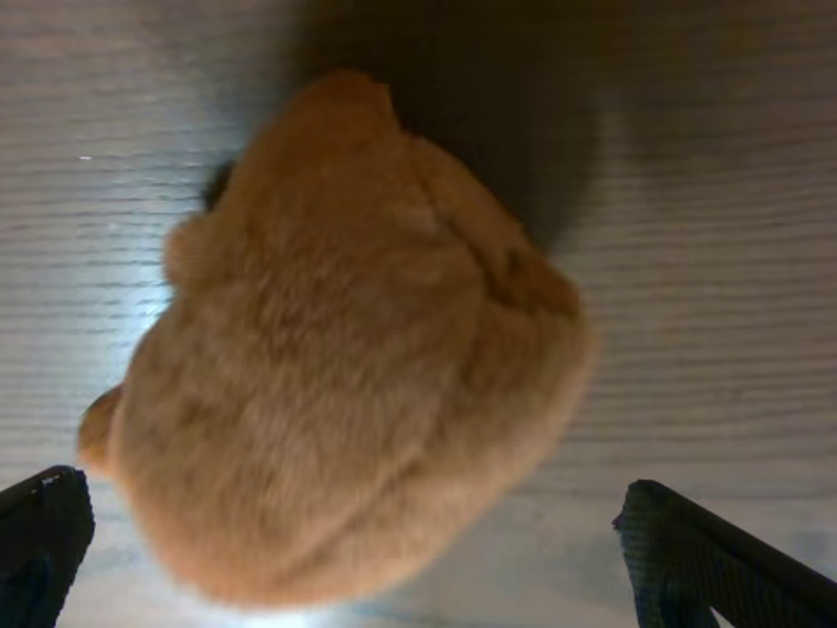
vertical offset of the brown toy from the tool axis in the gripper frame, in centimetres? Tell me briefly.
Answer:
Approximately 2.1 cm up.
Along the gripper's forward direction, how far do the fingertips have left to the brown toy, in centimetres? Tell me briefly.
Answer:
The brown toy is 0.5 cm ahead.
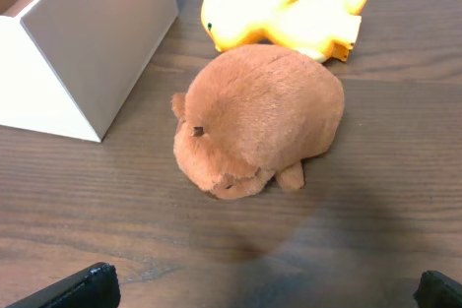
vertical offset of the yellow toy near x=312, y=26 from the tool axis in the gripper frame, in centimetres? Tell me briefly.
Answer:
Approximately 7.5 cm up.
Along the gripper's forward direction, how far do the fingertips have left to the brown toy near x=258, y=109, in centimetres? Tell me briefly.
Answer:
The brown toy near x=258, y=109 is 10.2 cm ahead.
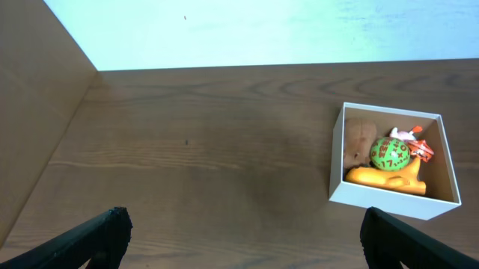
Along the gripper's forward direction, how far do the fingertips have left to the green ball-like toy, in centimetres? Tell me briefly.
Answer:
The green ball-like toy is 31.1 cm ahead.
